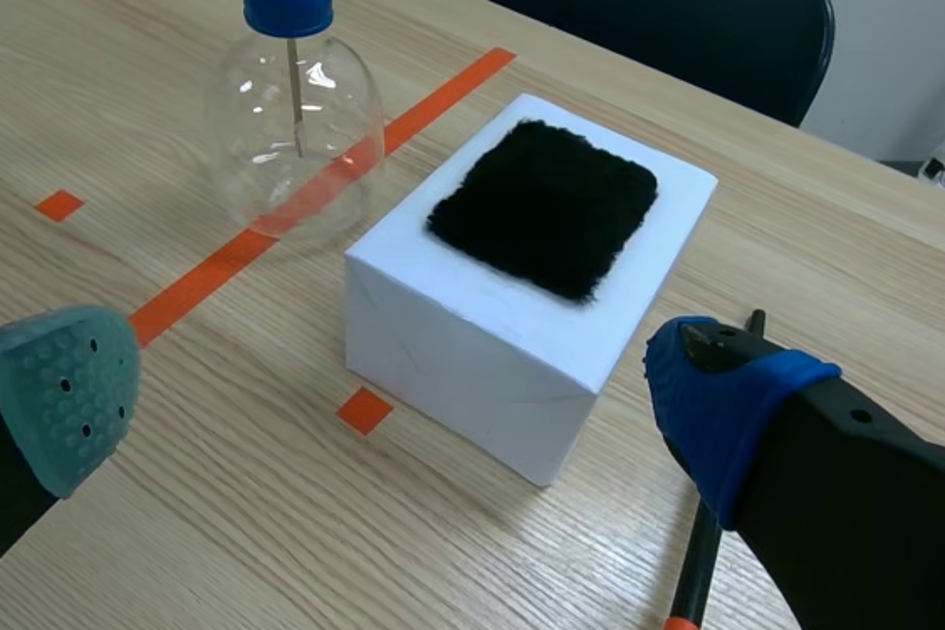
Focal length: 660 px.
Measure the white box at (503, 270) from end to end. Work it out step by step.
Real size ≈ 16.5 cm
Opposite edges: (426, 412), (586, 120)
Size in pixels = sqrt((586 - 426)^2 + (412 - 120)^2) = 333 px
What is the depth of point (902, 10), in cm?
123.2
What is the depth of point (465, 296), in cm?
25.1
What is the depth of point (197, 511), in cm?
26.9
